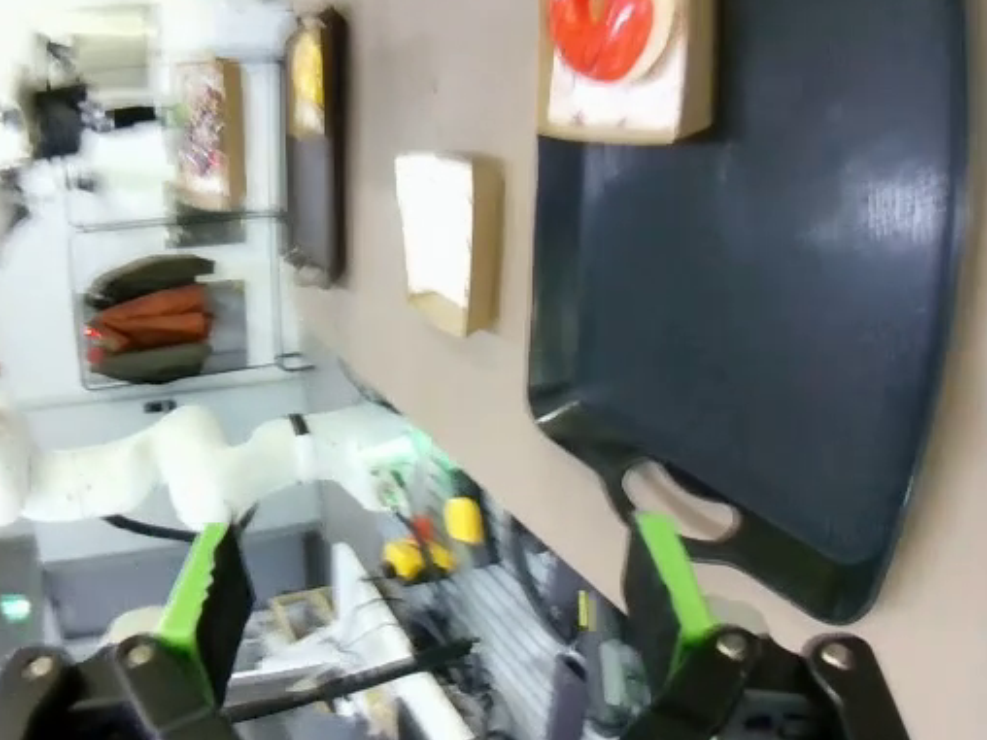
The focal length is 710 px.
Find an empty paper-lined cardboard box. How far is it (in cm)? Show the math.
Position in the image: (449, 234)
Edges: (449, 154), (449, 335)
Span in the image = 335 − 154 = 181 px
Physical span ≈ 15.6 cm
Depth = focal length × physical span ÷ span in the image = 710 × 15.6 ÷ 181 = 61.2 cm
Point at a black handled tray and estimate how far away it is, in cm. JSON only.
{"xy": [807, 243], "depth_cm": 29.1}
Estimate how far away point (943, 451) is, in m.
0.234
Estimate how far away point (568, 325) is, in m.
0.465
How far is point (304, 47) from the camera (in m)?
0.903
